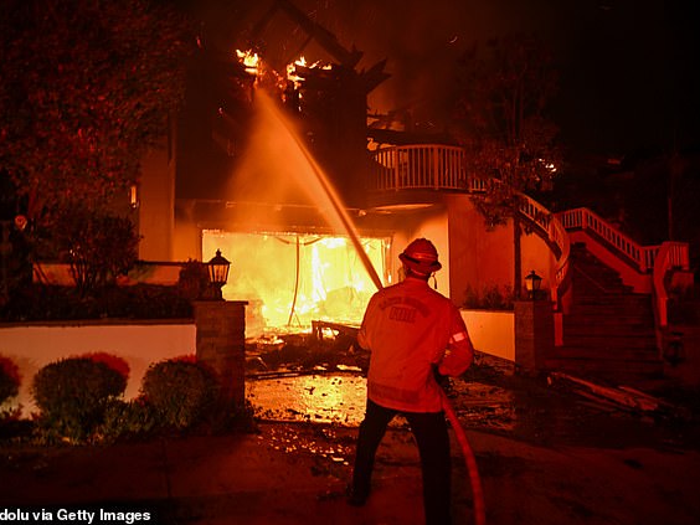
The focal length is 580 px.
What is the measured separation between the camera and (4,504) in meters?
4.29

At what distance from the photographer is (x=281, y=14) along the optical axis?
18784mm

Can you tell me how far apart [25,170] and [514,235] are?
1092cm

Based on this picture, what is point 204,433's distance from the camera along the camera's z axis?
644cm

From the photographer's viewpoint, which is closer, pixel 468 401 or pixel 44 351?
pixel 44 351

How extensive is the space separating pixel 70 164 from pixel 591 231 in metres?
13.8

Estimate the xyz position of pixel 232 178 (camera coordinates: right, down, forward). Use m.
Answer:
(-3.12, -2.25, 15.31)

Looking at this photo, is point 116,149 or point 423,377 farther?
point 116,149

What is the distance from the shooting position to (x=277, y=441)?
6.40m

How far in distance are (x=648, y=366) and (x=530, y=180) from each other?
4829 millimetres

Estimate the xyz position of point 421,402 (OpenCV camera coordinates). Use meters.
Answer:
(0.48, 0.94, 3.89)

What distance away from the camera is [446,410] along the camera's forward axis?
404 cm

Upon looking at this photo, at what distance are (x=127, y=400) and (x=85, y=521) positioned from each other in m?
2.92

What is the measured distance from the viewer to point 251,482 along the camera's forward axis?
16.2 ft

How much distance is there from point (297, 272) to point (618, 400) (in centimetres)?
1267

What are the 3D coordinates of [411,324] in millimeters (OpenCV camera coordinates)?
(420, 424, 3953)

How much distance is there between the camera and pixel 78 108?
6.92 m

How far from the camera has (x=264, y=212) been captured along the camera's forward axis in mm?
16189

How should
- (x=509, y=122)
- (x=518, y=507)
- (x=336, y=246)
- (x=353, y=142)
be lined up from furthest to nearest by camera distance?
(x=336, y=246) > (x=353, y=142) > (x=509, y=122) > (x=518, y=507)

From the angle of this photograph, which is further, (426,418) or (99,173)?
(99,173)

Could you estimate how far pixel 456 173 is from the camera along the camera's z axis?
633 inches

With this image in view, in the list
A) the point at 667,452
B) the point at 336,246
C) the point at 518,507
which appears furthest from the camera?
the point at 336,246

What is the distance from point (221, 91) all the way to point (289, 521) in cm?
1352
